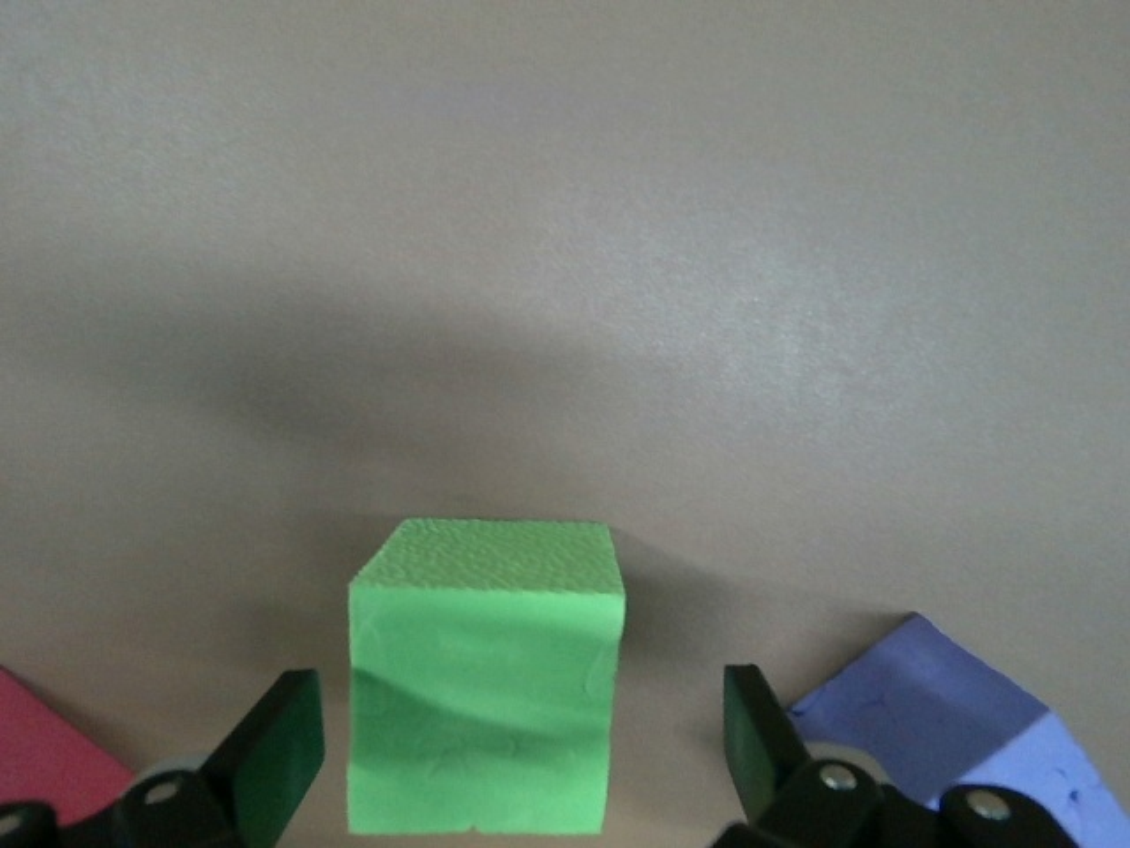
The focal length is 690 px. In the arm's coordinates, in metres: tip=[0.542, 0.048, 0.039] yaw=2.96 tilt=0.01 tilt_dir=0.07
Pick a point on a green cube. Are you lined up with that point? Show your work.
Green cube: pixel (486, 698)
Where the gripper would land: (524, 675)
Gap right in the image ~ -0.008 m
Gap up in the image ~ 0.003 m
Image right, in the arm's axes = (cos(yaw), sin(yaw)) = (cos(2.96), sin(2.96)) = (-0.984, 0.181)
Image up, in the arm's axes = (-sin(yaw), cos(yaw)) = (-0.181, -0.984)
Move = gap right * image right + gap up * image up = -0.008 * (-0.984, 0.181) + 0.003 * (-0.181, -0.984) = (0.007, -0.004) m
Goal = tip + move = (0.542, 0.048) + (0.007, -0.004) = (0.549, 0.044) m
Distance to move = sqrt(0.007**2 + (-0.004)**2) = 0.008 m
Lined up (within 0.02 m)? 0.008 < 0.02, so yes
